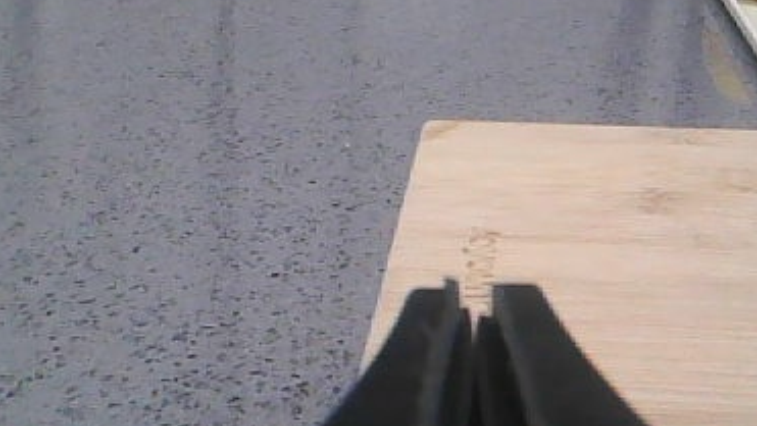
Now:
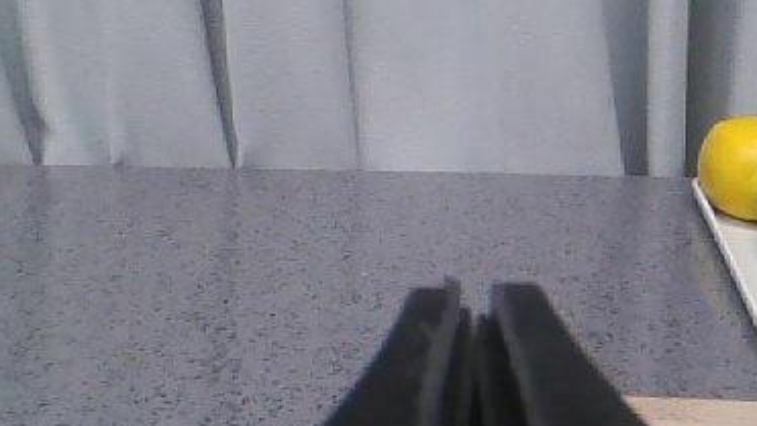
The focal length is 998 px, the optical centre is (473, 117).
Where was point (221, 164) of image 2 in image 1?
out of view
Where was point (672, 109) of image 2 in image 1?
out of view
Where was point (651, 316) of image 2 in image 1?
[663, 77]
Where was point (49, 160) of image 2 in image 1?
out of view
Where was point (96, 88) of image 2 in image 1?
out of view
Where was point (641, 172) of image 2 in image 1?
out of view
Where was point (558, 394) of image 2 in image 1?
on the gripper
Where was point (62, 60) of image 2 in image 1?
out of view
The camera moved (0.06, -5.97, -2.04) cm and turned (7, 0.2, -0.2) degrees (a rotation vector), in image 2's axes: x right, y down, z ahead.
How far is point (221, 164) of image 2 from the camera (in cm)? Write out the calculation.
In image 1: out of view, so can't triangulate
Depth by eye ~ 71.6 cm
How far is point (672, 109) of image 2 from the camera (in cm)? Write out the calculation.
In image 1: out of view, so can't triangulate
Depth by eye ~ 70.7 cm
